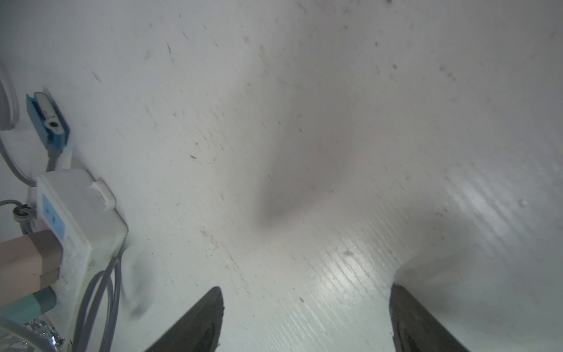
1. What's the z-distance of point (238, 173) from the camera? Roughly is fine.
5 in
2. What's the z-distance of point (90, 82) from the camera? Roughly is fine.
6 in
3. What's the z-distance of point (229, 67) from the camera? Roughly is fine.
4 in
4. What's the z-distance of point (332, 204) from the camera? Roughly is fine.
4 in
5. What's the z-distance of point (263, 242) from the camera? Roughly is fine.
5 in
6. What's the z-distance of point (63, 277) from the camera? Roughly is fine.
9 in
